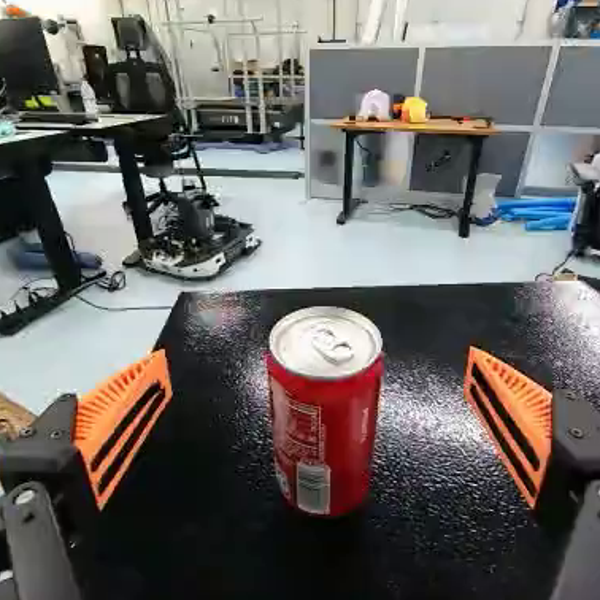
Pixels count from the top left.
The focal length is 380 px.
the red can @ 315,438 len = 11.3cm
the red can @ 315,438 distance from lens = 18.1cm
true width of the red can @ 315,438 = 5.2cm
